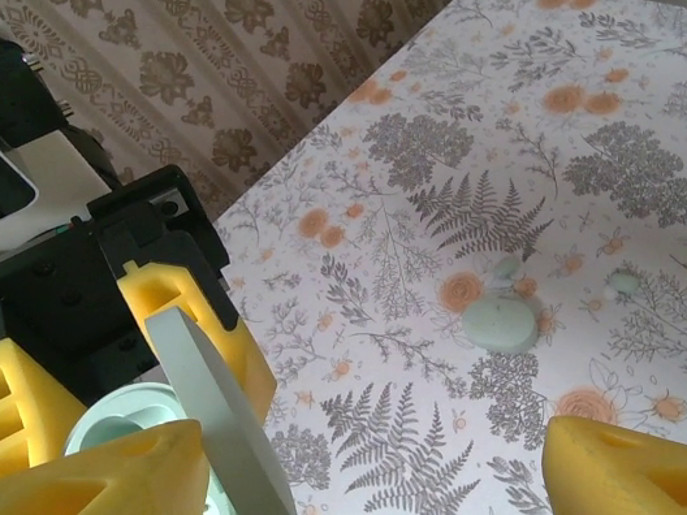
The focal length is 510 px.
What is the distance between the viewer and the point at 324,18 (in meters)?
0.71

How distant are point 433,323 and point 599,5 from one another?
0.42 meters

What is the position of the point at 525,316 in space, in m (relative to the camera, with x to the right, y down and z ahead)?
(0.140, 0.046, 0.386)

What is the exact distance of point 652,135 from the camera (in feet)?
1.45

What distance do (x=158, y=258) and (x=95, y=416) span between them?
4.9cm

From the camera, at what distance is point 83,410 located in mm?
161

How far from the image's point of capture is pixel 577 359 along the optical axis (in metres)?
0.38

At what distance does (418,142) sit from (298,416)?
1.084 ft

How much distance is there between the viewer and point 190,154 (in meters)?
0.72

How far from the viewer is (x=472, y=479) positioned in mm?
370

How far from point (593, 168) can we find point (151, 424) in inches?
17.58

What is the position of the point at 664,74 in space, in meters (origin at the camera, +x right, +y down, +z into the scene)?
(0.311, -0.178, 0.470)

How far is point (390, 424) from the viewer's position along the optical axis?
42.4 centimetres

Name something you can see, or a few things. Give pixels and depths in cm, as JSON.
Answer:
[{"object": "table", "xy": [627, 133], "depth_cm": 45.5}, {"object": "earbuds", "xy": [498, 324], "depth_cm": 39.0}]

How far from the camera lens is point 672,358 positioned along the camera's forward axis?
0.34 m

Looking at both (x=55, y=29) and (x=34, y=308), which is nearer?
(x=34, y=308)

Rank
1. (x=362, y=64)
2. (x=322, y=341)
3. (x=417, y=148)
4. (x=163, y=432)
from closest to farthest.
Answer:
(x=163, y=432) < (x=322, y=341) < (x=417, y=148) < (x=362, y=64)

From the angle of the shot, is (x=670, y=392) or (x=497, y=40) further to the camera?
(x=497, y=40)
